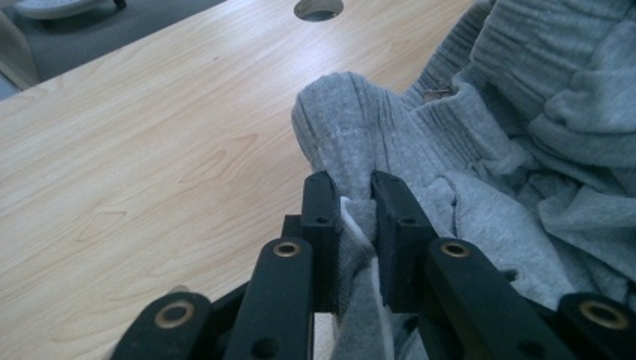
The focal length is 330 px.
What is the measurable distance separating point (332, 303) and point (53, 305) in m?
0.183

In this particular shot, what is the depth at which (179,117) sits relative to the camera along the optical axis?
0.824 feet

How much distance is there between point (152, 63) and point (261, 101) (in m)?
0.123

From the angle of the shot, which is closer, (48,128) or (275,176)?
(275,176)

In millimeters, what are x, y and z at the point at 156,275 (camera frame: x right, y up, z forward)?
(-91, -54, 182)

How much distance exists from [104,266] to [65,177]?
85 millimetres

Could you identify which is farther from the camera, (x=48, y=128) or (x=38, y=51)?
(x=38, y=51)

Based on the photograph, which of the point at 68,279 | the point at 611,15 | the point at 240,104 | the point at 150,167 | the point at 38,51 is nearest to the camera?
the point at 611,15

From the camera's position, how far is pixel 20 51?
129.0 centimetres

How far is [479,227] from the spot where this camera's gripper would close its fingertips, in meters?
0.060

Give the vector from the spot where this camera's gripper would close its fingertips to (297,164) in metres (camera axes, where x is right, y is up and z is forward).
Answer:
(-0.024, 0.018, 0.103)

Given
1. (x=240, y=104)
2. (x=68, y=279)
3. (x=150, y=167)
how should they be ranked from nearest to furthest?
1. (x=68, y=279)
2. (x=150, y=167)
3. (x=240, y=104)

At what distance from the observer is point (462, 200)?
13.5 cm

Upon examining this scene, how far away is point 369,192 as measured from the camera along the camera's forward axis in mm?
107

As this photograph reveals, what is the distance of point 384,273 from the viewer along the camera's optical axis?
84 mm

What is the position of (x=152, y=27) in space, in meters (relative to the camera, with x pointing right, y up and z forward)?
(-0.742, 0.678, 1.439)

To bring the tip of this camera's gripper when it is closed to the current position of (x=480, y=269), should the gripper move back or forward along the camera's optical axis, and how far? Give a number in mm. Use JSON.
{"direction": "back", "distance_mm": 52}

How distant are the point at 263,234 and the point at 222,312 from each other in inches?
5.10

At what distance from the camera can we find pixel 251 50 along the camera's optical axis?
0.292 m

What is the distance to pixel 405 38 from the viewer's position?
0.924 feet

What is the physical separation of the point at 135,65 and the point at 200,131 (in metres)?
0.118

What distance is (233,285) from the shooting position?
0.175m

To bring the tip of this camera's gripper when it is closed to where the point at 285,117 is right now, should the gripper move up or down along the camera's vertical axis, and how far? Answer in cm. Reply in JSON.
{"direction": "up", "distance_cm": 5.3}

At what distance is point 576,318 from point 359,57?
254 mm

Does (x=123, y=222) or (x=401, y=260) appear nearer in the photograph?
(x=401, y=260)

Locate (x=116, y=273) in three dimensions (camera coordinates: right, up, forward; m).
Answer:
(-0.116, -0.054, 0.185)

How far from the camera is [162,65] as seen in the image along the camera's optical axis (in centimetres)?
29.1
